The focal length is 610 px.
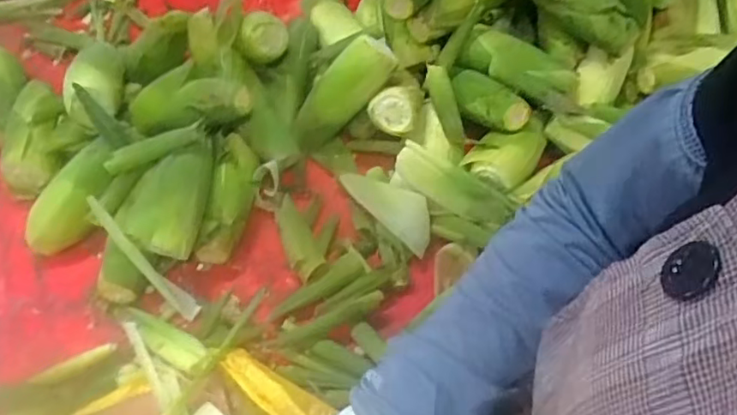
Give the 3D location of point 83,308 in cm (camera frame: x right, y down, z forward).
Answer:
(-35.3, 12.5, 73.6)

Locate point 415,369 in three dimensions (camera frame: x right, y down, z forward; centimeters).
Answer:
(2.8, 9.8, 36.8)

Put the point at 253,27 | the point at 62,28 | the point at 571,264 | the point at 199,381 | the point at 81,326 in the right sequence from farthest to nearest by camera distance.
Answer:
the point at 62,28, the point at 253,27, the point at 81,326, the point at 199,381, the point at 571,264

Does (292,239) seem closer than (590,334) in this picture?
No

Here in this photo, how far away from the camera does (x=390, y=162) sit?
88.7 cm

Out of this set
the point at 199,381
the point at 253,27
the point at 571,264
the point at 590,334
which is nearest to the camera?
the point at 590,334

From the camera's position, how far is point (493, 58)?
2.876 ft

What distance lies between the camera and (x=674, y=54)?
2.848ft

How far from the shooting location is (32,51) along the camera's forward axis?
104.3 cm

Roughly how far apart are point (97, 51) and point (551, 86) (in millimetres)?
656

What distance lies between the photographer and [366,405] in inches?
14.10

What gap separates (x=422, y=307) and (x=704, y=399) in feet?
1.806

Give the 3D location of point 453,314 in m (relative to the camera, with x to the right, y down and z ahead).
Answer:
(0.055, 0.069, 0.394)

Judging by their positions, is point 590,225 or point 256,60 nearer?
point 590,225

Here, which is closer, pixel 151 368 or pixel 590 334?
pixel 590 334

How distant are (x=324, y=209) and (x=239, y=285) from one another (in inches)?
6.41

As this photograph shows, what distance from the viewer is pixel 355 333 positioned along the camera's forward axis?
705mm

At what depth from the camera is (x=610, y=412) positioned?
9.41 inches

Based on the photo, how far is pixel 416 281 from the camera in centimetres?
77.1

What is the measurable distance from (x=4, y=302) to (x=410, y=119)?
569 millimetres

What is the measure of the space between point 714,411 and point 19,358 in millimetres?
706

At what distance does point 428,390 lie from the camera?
357mm

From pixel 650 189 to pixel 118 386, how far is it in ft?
1.844
